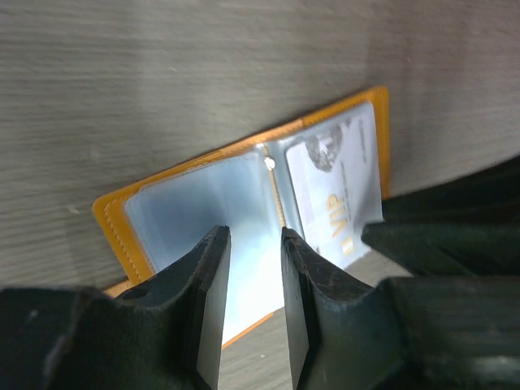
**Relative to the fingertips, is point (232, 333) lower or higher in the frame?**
In the frame, point (232, 333) appears lower than the fingertips.

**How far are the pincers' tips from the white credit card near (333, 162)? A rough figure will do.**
About 2 in straight-line.

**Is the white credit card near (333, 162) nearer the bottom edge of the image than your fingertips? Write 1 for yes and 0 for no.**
0.

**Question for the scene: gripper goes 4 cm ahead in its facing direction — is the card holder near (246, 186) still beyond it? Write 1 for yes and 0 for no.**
0

